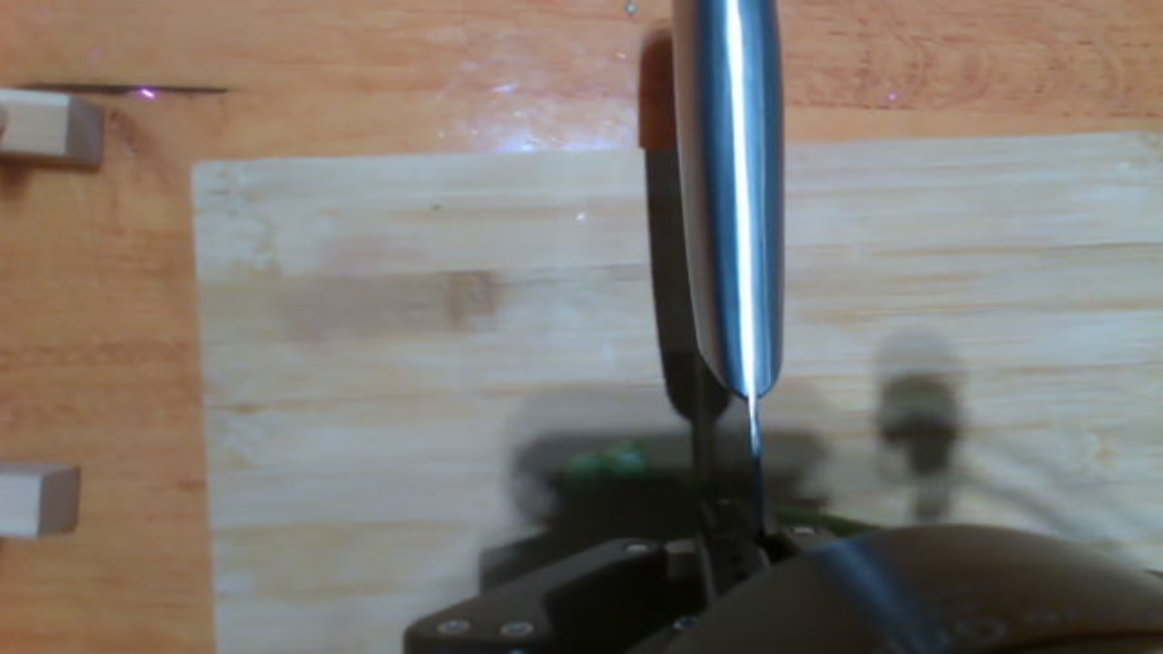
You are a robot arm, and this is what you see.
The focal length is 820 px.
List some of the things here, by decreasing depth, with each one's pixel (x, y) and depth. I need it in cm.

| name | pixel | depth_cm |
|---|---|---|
| wooden cutting board | [400, 355] | 25.3 |
| wooden block | [57, 128] | 24.6 |
| wooden block | [37, 500] | 24.5 |

